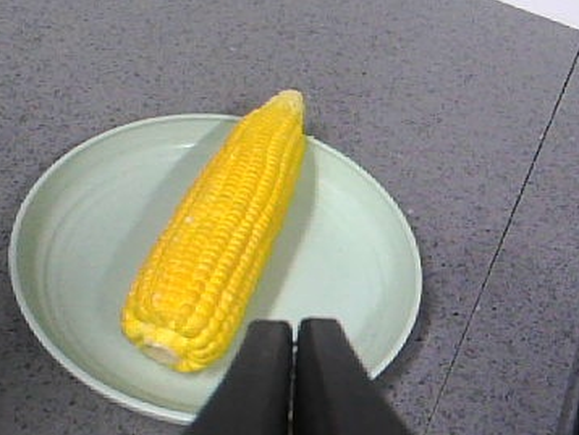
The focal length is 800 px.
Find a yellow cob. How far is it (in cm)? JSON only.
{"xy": [194, 283], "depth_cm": 33.6}
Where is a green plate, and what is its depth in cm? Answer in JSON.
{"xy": [94, 212], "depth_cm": 40.5}
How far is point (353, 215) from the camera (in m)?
0.432
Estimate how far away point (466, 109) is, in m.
0.549
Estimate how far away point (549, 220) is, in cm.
47.8
